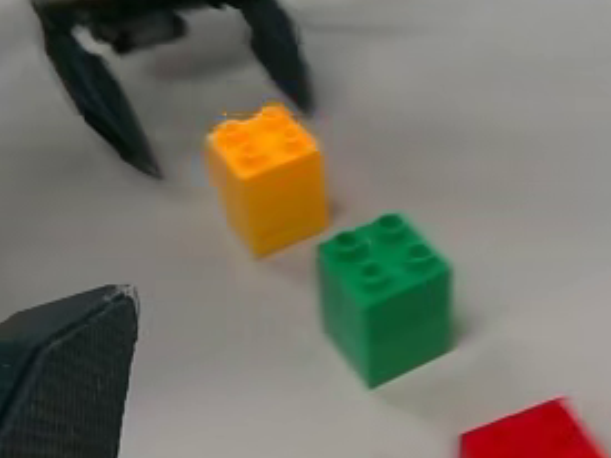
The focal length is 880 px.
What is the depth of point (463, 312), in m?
0.288
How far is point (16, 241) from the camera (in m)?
0.322
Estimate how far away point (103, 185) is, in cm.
34.5
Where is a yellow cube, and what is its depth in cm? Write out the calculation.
Location: (263, 156)
Endpoints: (247, 119), (295, 241)
Span in pixels = √((295 − 247)² + (241 − 119)²) = 131 px
Actual span ≈ 4.6 cm
Distance from the camera = focal length × actual span ÷ span in pixels = 880 × 4.6 ÷ 131 = 30.9 cm
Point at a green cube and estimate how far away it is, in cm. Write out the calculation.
Location: (385, 287)
Endpoints: (354, 231), (419, 363)
Span in pixels = √((419 − 354)² + (363 − 231)²) = 147 px
Actual span ≈ 4.5 cm
Distance from the camera = focal length × actual span ÷ span in pixels = 880 × 4.5 ÷ 147 = 26.9 cm
